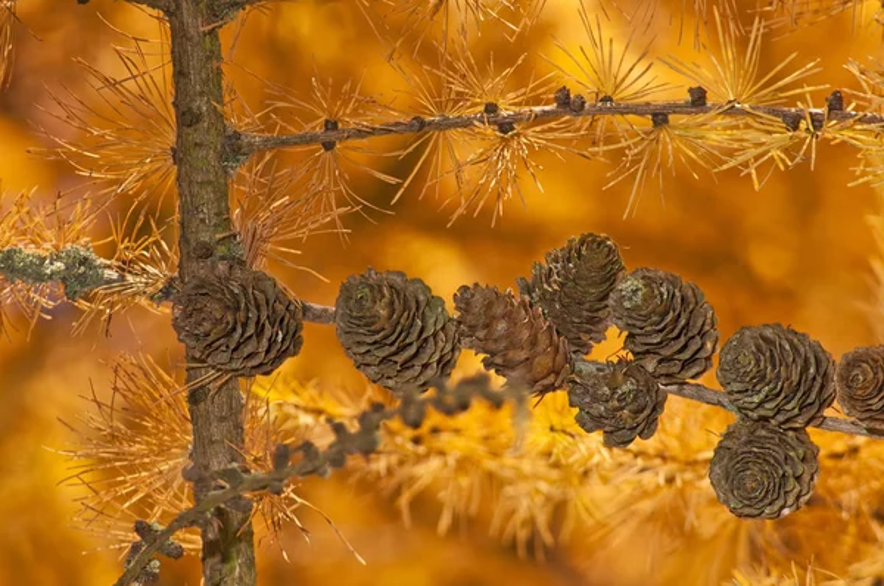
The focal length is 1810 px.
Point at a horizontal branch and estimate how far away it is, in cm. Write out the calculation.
Pixel: (725, 404)
Endpoints: (660, 386), (881, 436)
Size in pixels = sqrt((881 - 660)^2 + (436 - 386)^2) = 227 px
Actual size: about 5.1 cm
Distance = focal length * actual size / size in pixels = 1810 * 5.1 / 227 = 40.7 cm
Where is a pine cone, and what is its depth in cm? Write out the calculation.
Pixel: (237, 321)
Endpoints: (174, 302), (302, 340)
Size in pixels = sqrt((302 - 174)^2 + (340 - 302)^2) = 134 px
Actual size: about 3.0 cm
Distance = focal length * actual size / size in pixels = 1810 * 3.0 / 134 = 40.5 cm
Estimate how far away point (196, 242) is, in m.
0.43
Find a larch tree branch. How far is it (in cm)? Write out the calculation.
Pixel: (553, 111)
Endpoints: (230, 137), (880, 115)
Size in pixels = sqrt((880 - 230)^2 + (137 - 115)^2) = 650 px
Actual size: about 15.5 cm
Distance = focal length * actual size / size in pixels = 1810 * 15.5 / 650 = 43.2 cm
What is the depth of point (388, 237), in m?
0.62
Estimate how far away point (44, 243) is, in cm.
45.1
